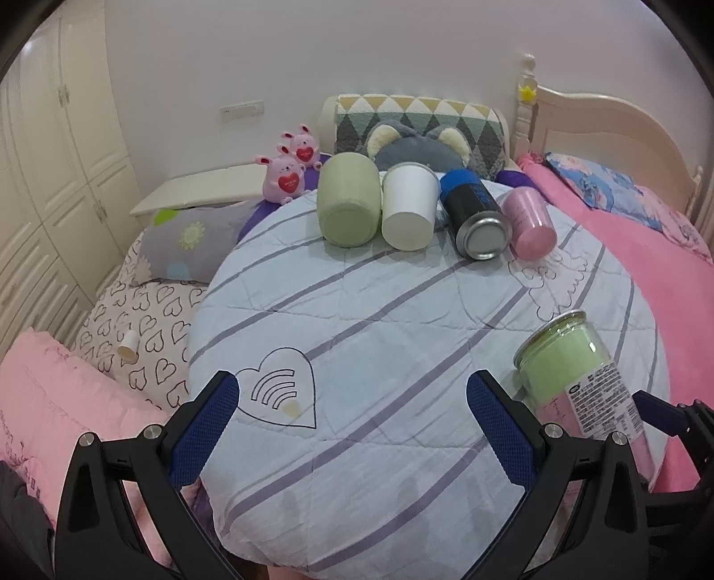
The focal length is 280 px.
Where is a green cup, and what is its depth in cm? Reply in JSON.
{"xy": [348, 208], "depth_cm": 25.6}
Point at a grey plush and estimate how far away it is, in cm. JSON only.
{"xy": [417, 145], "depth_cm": 79.0}
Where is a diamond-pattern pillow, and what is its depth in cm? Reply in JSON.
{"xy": [446, 112], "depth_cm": 83.3}
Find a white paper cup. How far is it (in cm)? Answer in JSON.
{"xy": [408, 208], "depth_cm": 24.9}
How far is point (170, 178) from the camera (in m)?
1.34
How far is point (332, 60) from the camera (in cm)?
83.7
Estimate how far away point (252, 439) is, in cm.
15.3
